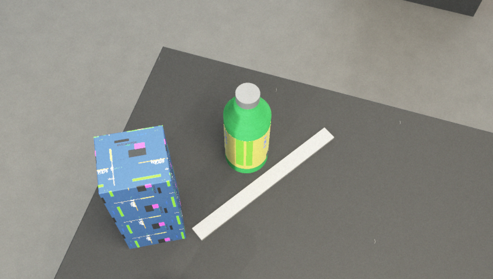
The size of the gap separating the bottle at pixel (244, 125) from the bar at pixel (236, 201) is 0.4 inches.
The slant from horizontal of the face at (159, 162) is 0°.
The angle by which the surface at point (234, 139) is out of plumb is 0°.
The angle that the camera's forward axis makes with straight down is 28°.
